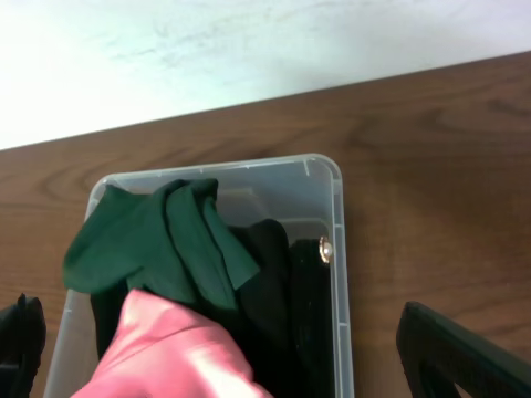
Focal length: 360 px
Operator: Is it a move to the right to line the TCP up with the green garment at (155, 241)? True or false?
Robot: false
Operator: left or right of the jaws: the container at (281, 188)
Robot: right
Operator: How far ahead of the fingertips is the green garment, measured along the gripper's pointing direction? No need to be exact.
Robot: about 8 inches
Operator: How far in the gripper's pointing direction does the container lie beyond the fingertips? No need to be exact.
Robot: about 12 inches
